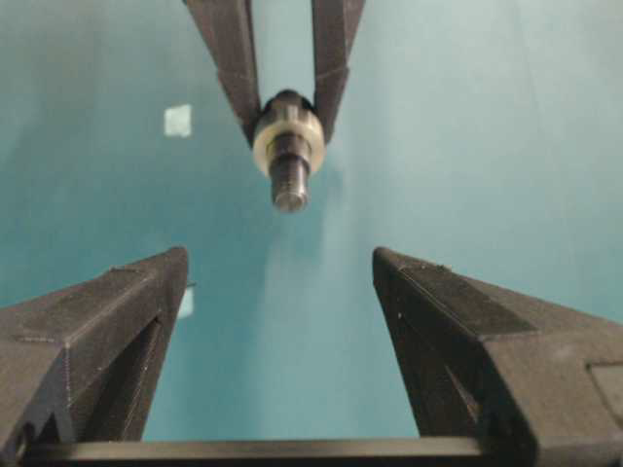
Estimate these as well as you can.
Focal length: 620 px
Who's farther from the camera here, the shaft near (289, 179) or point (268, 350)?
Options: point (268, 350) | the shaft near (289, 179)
point (268, 350)
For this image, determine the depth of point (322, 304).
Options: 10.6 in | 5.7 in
10.6 in
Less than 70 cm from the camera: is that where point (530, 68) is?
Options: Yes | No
Yes
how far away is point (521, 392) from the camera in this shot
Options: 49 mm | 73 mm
73 mm
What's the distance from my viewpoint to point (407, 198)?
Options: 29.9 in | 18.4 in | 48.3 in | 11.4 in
11.4 in
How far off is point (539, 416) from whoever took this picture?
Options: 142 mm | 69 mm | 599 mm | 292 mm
69 mm
